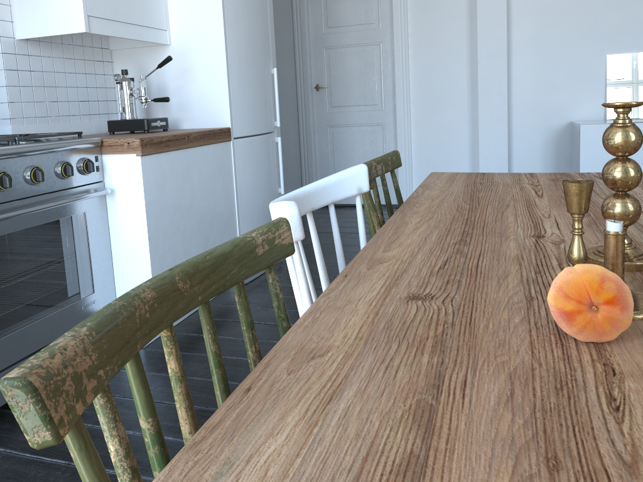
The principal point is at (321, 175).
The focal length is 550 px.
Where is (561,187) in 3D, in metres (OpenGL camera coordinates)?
(0.67, -0.03, -1.54)

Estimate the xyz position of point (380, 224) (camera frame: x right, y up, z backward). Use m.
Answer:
(0.14, -0.12, -1.31)

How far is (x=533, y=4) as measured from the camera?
14.6ft

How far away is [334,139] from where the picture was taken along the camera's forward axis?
204 inches

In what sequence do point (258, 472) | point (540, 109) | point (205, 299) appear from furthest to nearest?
point (540, 109) → point (205, 299) → point (258, 472)

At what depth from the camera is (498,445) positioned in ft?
1.38

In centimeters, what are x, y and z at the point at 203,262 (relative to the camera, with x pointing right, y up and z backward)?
(-13, -10, -62)

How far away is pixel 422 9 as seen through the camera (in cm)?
471

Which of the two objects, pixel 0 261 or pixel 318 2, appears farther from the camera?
pixel 318 2

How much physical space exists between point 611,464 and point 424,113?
4.55 meters

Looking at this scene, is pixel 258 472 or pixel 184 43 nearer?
pixel 258 472

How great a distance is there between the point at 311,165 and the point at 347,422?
4742 millimetres

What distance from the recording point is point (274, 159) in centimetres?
345

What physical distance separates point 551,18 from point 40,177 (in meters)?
3.97

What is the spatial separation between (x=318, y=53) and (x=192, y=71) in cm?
232

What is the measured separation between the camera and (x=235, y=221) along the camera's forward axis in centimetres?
297

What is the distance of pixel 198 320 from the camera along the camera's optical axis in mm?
2591

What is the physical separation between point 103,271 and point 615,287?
2.08 meters

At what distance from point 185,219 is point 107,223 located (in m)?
0.35

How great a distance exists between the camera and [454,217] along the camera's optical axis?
121cm

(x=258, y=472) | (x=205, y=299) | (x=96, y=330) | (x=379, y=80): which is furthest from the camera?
(x=379, y=80)

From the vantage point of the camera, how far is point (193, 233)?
8.42ft
